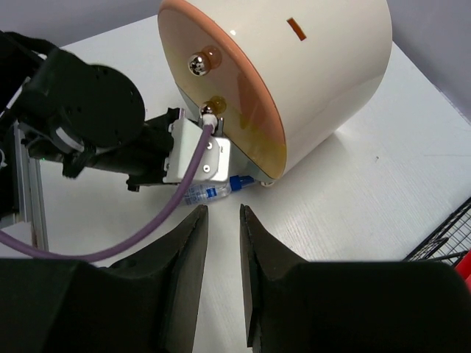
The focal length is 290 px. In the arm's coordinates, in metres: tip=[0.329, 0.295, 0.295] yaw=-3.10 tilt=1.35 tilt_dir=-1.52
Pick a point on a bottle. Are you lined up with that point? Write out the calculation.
Bottle: pixel (210, 193)
Spot straight below the gripper: (243, 282)
Gap right in the image ≈ -0.048 m
Gap up in the image ≈ 0.123 m
Image right, in the arm's axes = (cos(yaw), sin(yaw)) = (cos(-3.10), sin(-3.10)) = (-0.999, -0.042)
Image up, in the arm's axes = (-sin(yaw), cos(yaw)) = (0.042, -0.999)
Move = gap right × image right + gap up × image up = -0.048 × (-0.999, -0.042) + 0.123 × (0.042, -0.999) = (0.053, -0.121) m
Target = tip + move = (0.329, 0.295) + (0.053, -0.121) = (0.382, 0.174) m
Distance to move = √(0.053² + (-0.121)²) = 0.132 m
Lined up (within 0.02 m)? 0.132 ≥ 0.02, so no
